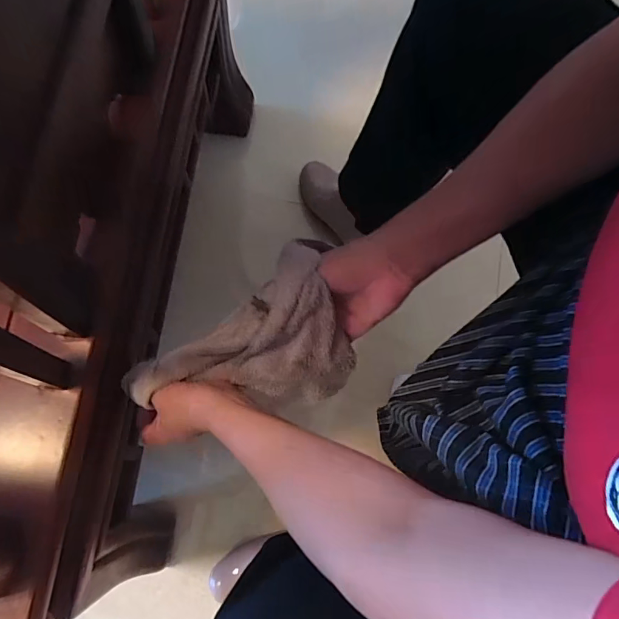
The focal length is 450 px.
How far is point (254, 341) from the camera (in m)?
0.412
